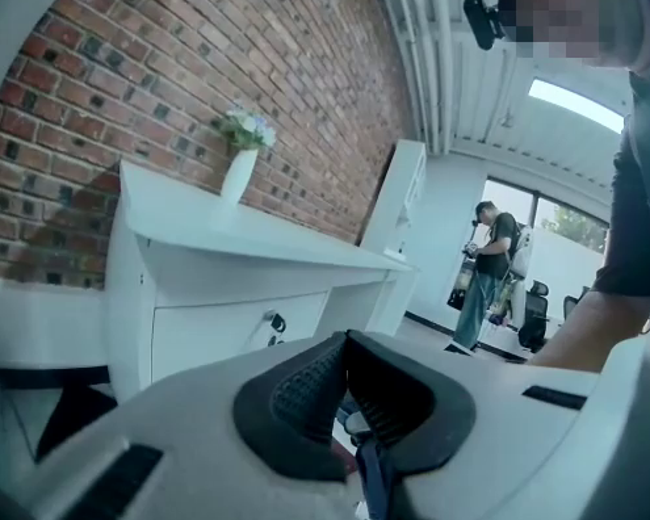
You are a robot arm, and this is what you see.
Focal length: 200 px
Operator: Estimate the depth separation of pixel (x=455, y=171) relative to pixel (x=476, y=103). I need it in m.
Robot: 0.93 m
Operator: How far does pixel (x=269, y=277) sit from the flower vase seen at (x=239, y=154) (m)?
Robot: 0.54 m
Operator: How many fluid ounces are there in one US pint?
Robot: There are 16 US fluid ounces in one US pint.
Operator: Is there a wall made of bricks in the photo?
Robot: Yes, there is a brick wall.
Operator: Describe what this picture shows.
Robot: A tilted view past a gripper with black ridged pads shows a white desk with flowers in a white vase against a brick wall, with people in a bright room to the right.
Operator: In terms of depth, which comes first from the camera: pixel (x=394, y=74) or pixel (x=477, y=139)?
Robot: pixel (x=394, y=74)
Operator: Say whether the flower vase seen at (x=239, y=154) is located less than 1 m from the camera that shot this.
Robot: yep
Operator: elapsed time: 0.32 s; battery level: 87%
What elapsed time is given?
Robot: 0.32 s
